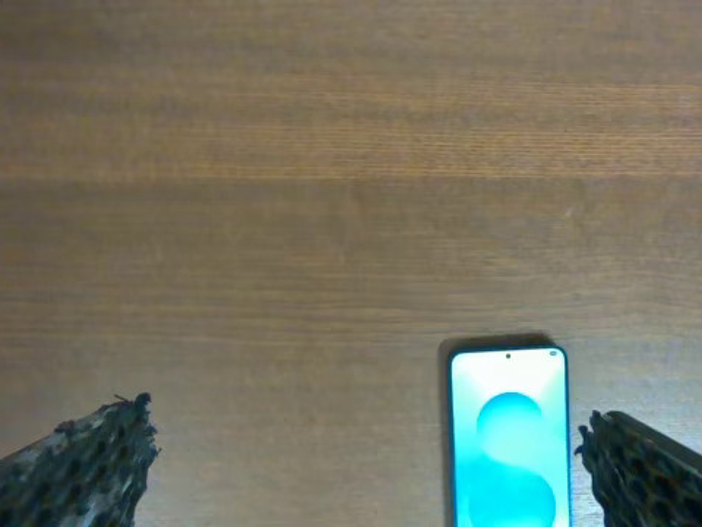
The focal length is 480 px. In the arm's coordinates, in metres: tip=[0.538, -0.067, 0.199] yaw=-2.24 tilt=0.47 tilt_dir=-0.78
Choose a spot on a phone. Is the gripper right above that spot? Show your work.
Phone: at (509, 381)
Going straight down, the gripper lands at: (357, 323)
Gap right in the image ~ 0.095 m
Gap up in the image ~ -0.035 m
Image right, in the arm's axes = (cos(yaw), sin(yaw)) = (cos(-2.24), sin(-2.24)) = (-0.620, -0.784)
Image up, in the arm's axes = (-sin(yaw), cos(yaw)) = (0.784, -0.620)
Move = gap right * image right + gap up * image up = 0.095 * (-0.620, -0.784) + (-0.035) * (0.784, -0.620) = (-0.086, -0.053) m
Target = tip + move = (0.538, -0.067) + (-0.086, -0.053) = (0.452, -0.120) m
Length of the move = sqrt((-0.086)**2 + (-0.053)**2) = 0.101 m
Lined up (within 0.02 m)? 0.101 >= 0.02, so no
